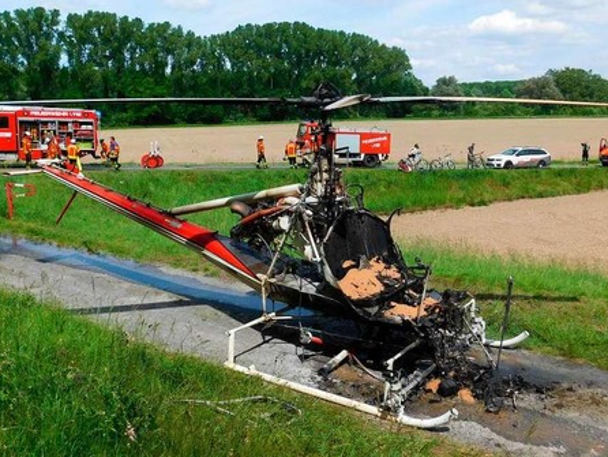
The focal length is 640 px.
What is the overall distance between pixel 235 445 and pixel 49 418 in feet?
4.38

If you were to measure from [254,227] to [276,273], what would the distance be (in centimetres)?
88

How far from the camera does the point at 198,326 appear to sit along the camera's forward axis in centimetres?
1035

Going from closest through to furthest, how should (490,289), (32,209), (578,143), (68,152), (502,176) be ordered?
1. (490,289)
2. (32,209)
3. (68,152)
4. (502,176)
5. (578,143)

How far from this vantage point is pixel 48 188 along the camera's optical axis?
82.4 feet

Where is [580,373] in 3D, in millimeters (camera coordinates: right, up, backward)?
(3781, -1980, -8645)

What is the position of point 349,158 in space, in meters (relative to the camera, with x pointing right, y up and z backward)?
(2.95, 4.47, -41.17)

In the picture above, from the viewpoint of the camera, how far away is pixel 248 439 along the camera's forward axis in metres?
5.17

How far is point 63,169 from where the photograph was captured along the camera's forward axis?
1270 cm

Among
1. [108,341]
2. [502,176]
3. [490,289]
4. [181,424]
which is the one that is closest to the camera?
[181,424]

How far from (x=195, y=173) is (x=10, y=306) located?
23280mm

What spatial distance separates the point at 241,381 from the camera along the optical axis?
738 cm

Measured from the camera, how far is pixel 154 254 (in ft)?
49.3

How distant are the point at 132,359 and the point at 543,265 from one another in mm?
12165

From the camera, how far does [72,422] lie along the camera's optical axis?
15.4 ft

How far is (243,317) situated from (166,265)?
4.03 m

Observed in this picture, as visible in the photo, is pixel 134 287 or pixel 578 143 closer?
pixel 134 287

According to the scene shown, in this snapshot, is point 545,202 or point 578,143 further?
point 578,143

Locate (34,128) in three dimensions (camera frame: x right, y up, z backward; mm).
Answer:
(-15209, 5648, -37213)

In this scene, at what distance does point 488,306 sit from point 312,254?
3.93 metres

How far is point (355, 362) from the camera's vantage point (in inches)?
349

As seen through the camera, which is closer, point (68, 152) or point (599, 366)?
point (599, 366)

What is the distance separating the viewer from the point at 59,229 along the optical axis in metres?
17.8
